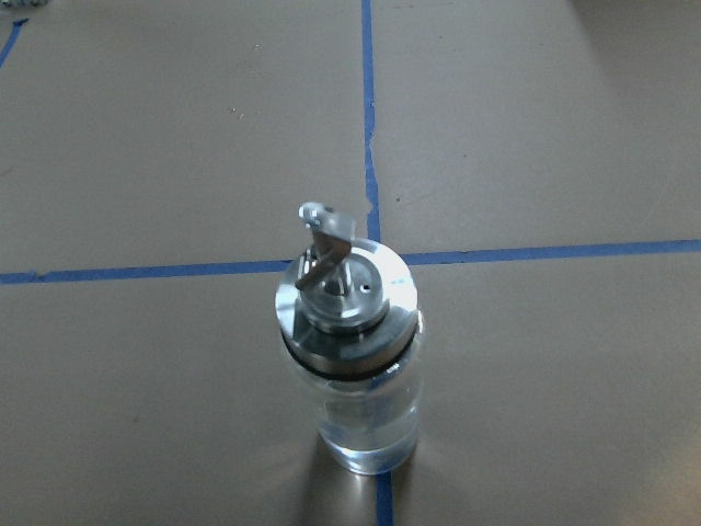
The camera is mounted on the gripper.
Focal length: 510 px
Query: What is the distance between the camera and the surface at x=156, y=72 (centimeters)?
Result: 52.0cm
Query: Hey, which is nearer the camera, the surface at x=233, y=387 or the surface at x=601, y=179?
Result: the surface at x=233, y=387
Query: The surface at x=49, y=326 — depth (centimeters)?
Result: 37.1cm
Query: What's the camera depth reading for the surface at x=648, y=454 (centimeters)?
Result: 30.0cm
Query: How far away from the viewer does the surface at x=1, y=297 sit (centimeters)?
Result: 38.7cm
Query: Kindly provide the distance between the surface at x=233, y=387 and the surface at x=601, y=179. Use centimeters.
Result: 32.7cm
